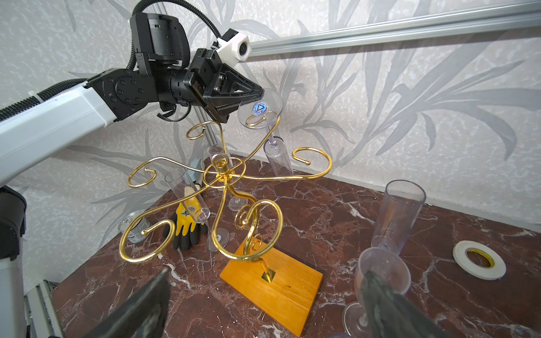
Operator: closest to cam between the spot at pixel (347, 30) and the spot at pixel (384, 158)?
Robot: the spot at pixel (347, 30)
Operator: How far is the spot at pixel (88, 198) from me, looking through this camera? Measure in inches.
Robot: 24.8 inches
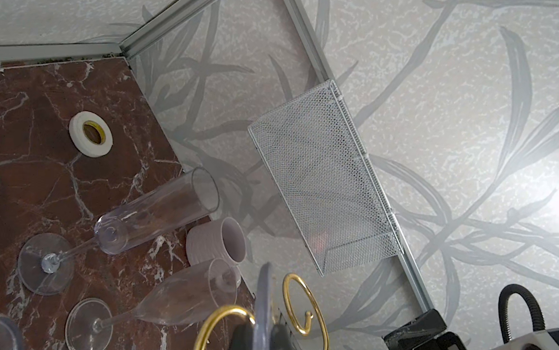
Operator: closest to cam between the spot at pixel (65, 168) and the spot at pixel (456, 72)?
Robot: the spot at pixel (65, 168)
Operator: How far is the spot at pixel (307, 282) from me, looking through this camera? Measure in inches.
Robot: 34.5 inches
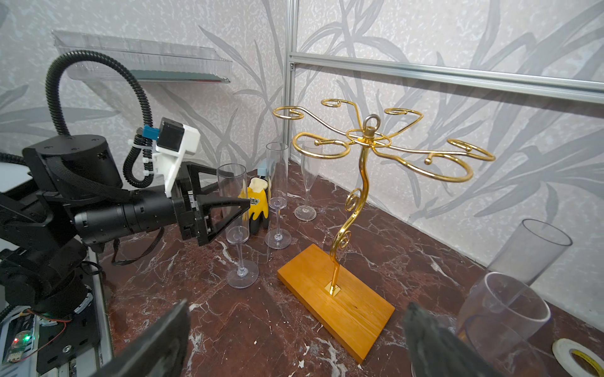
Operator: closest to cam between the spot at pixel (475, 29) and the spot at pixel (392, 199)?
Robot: the spot at pixel (475, 29)
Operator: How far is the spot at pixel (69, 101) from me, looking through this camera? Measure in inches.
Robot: 20.0 inches
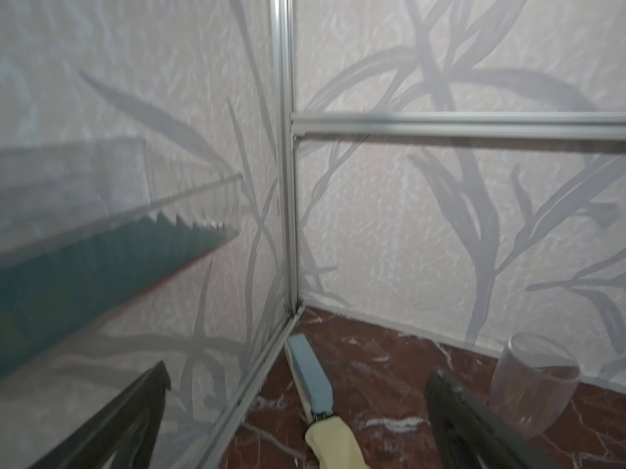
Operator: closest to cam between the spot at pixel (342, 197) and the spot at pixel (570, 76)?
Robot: the spot at pixel (570, 76)
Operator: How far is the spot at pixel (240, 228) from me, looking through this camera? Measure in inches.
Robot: 17.3 inches
